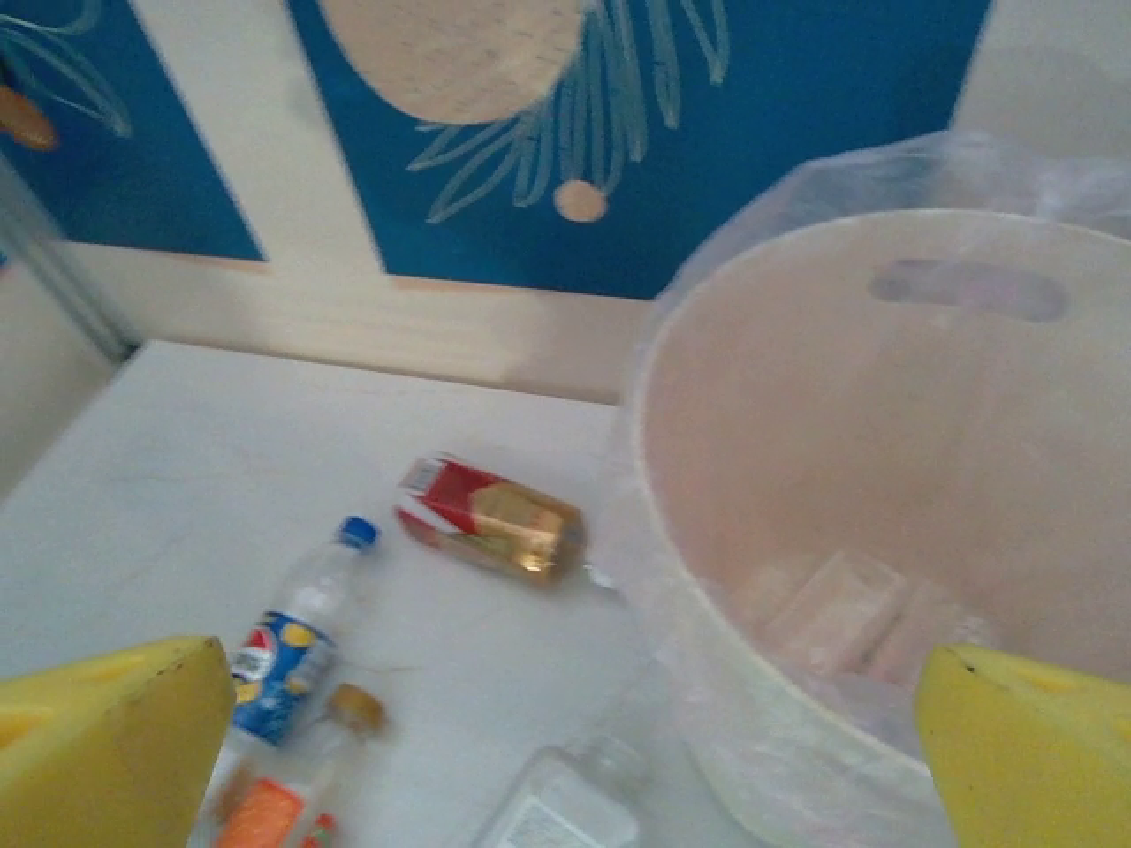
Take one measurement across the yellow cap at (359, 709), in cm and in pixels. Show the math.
Actual size: about 3.9 cm
Opposite edges: (334, 694), (383, 723)
Apparent size = sqrt((383 - 334)^2 + (723 - 694)^2) = 57 px
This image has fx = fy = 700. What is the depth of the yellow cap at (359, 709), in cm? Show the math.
Depth = focal length * actual size / apparent size = 700 * 3.9 / 57 = 47.9 cm
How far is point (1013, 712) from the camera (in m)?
0.075
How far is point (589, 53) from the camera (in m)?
0.421
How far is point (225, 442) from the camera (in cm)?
68.3
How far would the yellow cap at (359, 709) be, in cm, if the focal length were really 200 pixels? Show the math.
Depth = focal length * actual size / apparent size = 200 * 3.9 / 57 = 13.7 cm
